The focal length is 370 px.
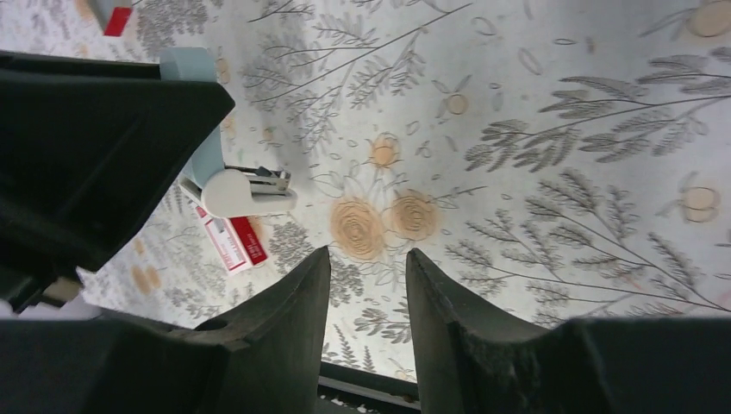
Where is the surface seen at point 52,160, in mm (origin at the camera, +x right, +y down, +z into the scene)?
(-103, -16, 120)

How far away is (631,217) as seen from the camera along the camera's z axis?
0.148 meters

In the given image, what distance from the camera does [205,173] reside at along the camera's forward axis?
0.571ft

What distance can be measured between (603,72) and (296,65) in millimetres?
156

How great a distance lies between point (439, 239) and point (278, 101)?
0.131 meters

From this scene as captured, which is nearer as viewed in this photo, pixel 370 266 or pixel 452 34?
pixel 452 34

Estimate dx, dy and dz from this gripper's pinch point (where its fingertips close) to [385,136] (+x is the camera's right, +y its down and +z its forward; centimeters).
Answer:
(1.0, -5.8, 5.0)

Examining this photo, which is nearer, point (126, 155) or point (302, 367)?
point (302, 367)

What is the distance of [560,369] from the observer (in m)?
0.035

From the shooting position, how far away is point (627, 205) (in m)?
0.148

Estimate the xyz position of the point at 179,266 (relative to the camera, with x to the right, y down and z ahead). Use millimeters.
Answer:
(-195, 56, 382)

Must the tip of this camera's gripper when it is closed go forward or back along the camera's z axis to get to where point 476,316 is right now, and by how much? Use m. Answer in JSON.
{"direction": "back", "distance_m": 0.068}

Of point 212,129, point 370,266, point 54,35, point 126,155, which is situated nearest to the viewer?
point 126,155

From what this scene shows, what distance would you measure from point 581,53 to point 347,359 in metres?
0.238

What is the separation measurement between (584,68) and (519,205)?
6.1 centimetres

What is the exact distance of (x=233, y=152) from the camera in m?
0.275

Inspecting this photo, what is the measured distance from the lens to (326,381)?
0.998 ft

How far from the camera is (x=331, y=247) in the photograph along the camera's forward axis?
24.9cm

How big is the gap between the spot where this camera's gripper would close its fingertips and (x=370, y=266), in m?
0.087

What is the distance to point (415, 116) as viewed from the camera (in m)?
0.187

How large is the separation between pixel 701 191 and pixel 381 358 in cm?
19.8

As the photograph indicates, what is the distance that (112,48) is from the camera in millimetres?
324

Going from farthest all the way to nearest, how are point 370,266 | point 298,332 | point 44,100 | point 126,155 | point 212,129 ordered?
point 370,266 → point 212,129 → point 126,155 → point 44,100 → point 298,332

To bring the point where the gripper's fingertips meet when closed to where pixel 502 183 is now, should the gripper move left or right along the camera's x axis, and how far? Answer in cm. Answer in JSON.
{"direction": "right", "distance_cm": 6.3}

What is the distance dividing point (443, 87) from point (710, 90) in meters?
0.096

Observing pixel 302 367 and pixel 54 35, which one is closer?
pixel 302 367

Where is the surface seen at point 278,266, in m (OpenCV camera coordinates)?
(-0.070, 0.042, 0.288)
